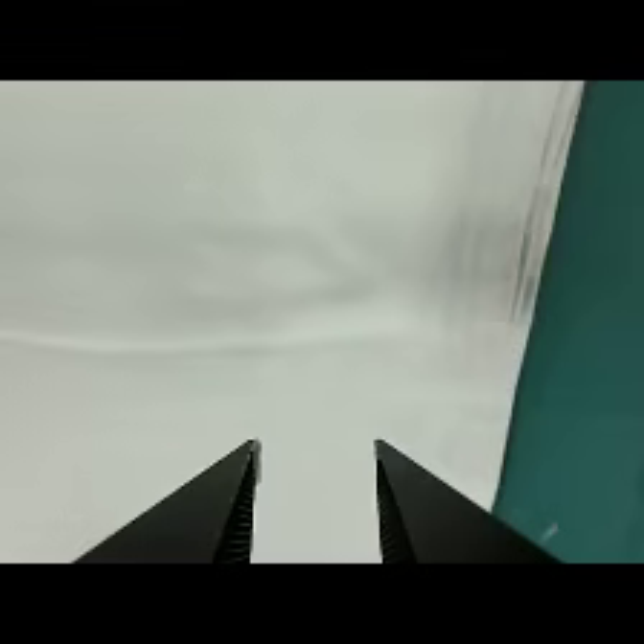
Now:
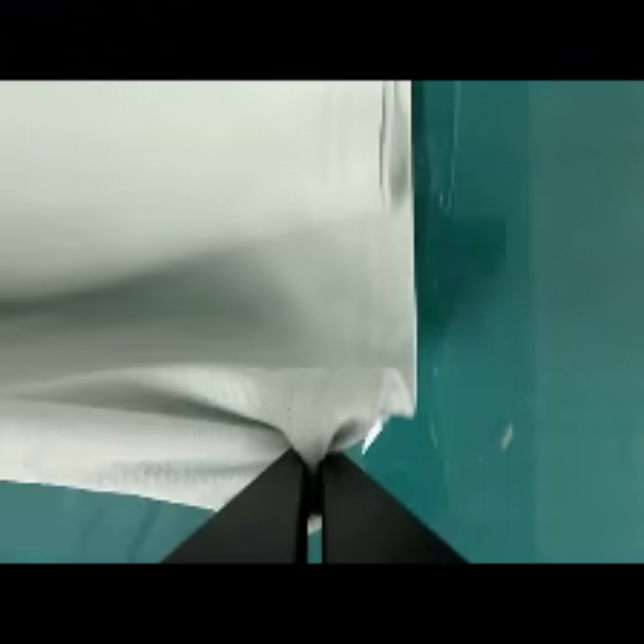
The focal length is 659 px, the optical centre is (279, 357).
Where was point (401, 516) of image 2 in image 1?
on the gripper
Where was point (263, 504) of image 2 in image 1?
on the gripper
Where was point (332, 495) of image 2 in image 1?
on the gripper
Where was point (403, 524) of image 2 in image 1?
on the gripper
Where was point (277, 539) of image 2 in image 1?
on the gripper
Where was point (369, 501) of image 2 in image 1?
on the gripper
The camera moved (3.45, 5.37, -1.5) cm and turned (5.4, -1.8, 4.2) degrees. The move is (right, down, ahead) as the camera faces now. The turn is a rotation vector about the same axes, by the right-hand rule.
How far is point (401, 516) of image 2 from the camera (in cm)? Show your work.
Match in image 1: it moves with the camera, so can't triangulate
Depth by eye ≈ 12.2 cm
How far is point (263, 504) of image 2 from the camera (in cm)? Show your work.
Match in image 1: it moves with the camera, so can't triangulate
Depth by eye ≈ 12.8 cm
